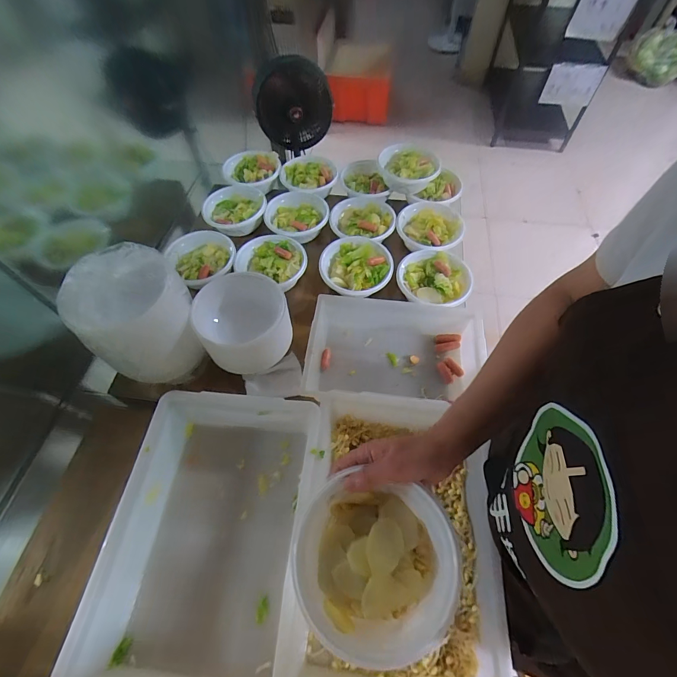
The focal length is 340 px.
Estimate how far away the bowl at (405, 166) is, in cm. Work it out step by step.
Edge pixels: (378, 167), (441, 167)
Physical span ≈ 16.0 cm
Apparent span = 441 − 378 = 63 px
Depth = focal length × physical span / apparent span = 340 × 16.0 / 63 = 86.3 cm
